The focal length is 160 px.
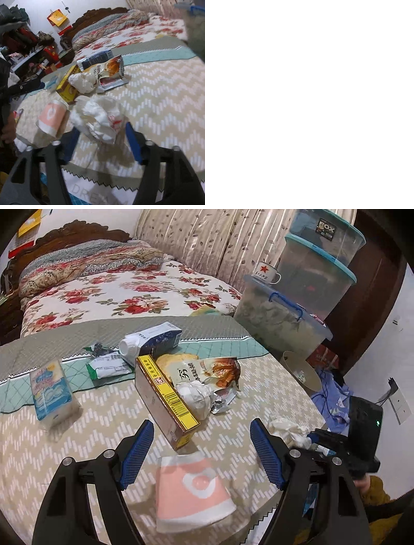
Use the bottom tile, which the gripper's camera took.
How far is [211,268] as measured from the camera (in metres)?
1.210

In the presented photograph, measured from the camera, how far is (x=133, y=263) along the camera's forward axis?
0.981m

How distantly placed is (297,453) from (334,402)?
1.006 meters

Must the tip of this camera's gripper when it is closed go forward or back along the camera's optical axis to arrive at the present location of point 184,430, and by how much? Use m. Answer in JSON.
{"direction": "forward", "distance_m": 0.022}

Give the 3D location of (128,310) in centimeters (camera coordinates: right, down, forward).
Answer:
(-29.7, -28.8, 52.9)

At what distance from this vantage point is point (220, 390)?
10.67 inches

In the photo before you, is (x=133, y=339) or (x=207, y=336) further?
(x=207, y=336)

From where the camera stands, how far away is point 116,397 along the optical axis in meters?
0.212

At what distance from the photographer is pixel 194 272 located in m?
1.275

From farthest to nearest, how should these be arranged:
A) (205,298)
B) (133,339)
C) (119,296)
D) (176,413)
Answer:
(205,298), (119,296), (133,339), (176,413)

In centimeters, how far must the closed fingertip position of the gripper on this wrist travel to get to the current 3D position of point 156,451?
9.5

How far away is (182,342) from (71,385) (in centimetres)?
26.0

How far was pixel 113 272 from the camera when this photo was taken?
0.867 metres

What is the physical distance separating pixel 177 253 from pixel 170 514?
1905 millimetres

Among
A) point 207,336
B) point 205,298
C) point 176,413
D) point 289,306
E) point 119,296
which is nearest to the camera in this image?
point 176,413

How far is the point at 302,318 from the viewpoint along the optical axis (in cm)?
49.3

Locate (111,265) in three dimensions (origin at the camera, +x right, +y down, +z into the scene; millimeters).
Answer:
(-748, -963, 866)

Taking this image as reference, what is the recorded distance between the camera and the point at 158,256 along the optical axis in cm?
106.1

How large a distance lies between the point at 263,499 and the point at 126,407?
24.1cm

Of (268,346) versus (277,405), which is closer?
(277,405)

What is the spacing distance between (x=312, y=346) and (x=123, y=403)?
70.1 cm

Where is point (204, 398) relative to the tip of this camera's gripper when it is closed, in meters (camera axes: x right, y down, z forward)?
(0.001, -0.015, 0.065)

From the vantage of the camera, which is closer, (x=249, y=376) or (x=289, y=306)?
(x=249, y=376)

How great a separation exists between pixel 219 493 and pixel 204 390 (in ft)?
0.412

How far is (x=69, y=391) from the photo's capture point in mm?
148

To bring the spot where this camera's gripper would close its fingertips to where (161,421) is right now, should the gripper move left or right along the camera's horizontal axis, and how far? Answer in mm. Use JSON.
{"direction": "left", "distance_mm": 51}

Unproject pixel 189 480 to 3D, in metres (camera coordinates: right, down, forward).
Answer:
(-0.014, 0.097, 0.137)
